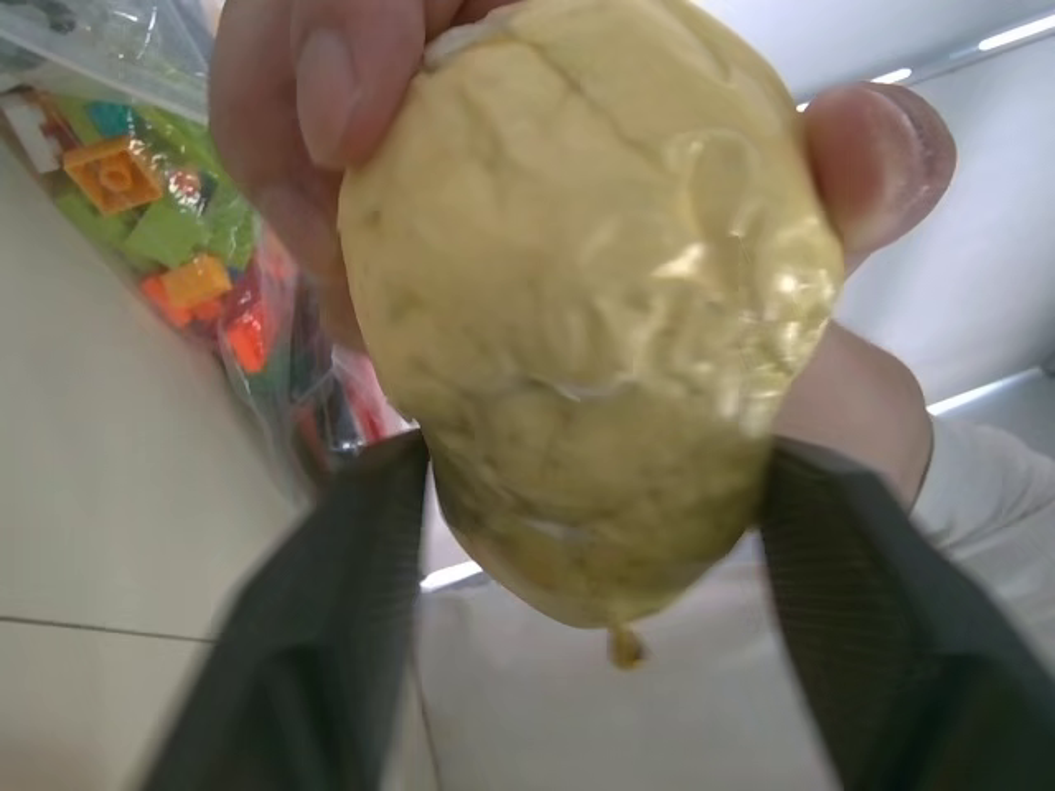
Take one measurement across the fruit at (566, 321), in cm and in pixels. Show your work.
True span ≈ 7.2 cm
Opposite edges: (443, 510), (747, 45)
Apparent span = sqrt((747 - 443)^2 + (510 - 45)^2) = 556 px
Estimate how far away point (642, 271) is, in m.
0.068
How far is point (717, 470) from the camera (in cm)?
8.1
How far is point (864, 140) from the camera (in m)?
0.075
